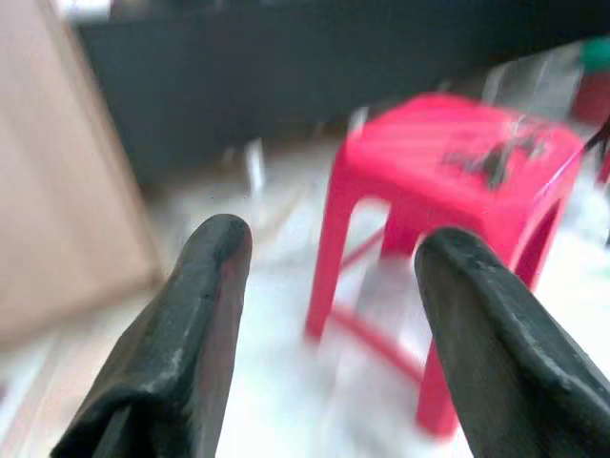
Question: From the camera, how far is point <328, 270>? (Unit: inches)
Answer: 26.7 in

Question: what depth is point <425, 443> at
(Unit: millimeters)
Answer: 636 mm

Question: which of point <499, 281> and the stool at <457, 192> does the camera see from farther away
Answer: the stool at <457, 192>

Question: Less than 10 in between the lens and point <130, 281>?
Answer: no

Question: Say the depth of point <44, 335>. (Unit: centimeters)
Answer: 78.1 cm

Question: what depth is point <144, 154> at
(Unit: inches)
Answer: 33.4 in

